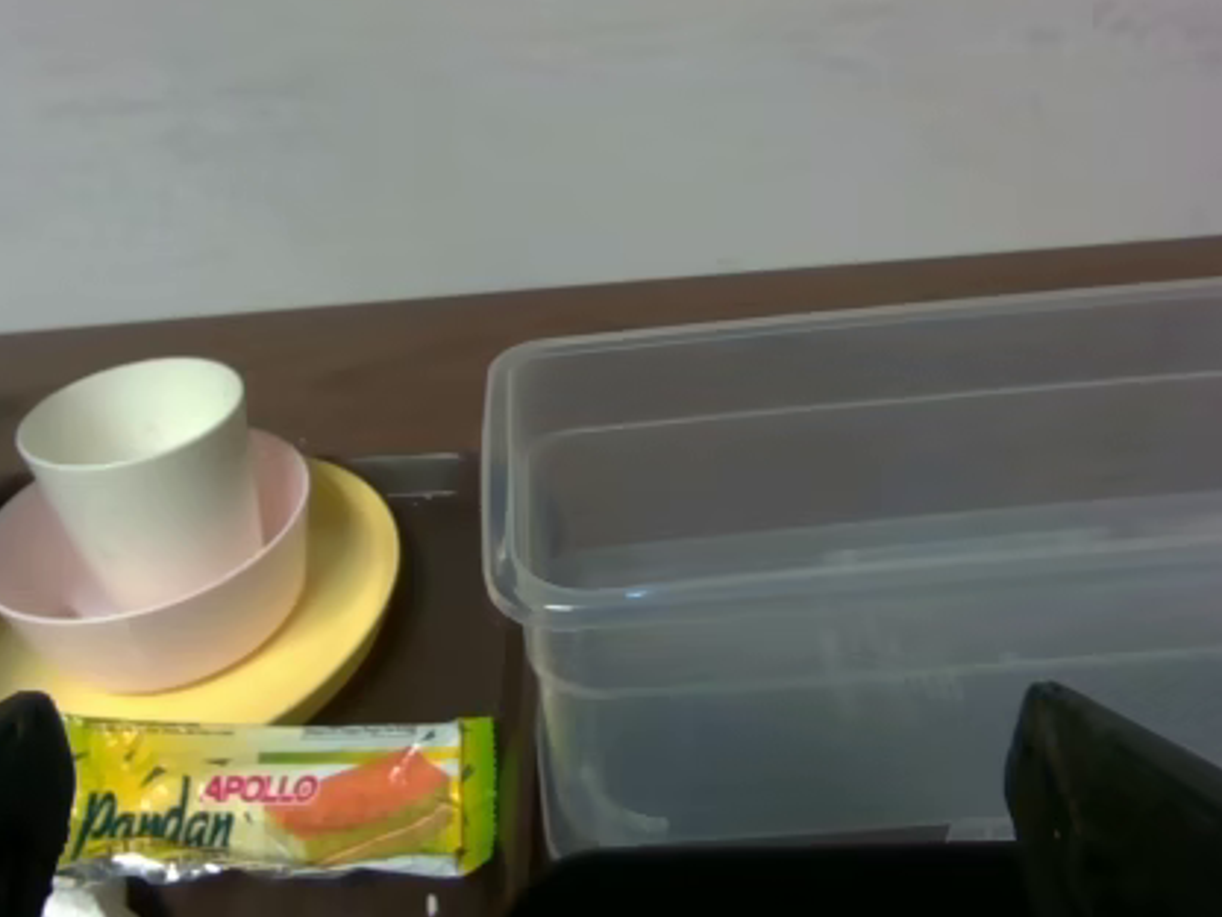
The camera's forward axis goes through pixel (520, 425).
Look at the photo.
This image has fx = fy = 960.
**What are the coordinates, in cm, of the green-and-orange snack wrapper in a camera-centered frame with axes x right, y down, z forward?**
(-9.1, 10.6, 26.9)

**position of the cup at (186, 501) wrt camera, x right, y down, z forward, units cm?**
(-10.8, 2.5, 30.9)

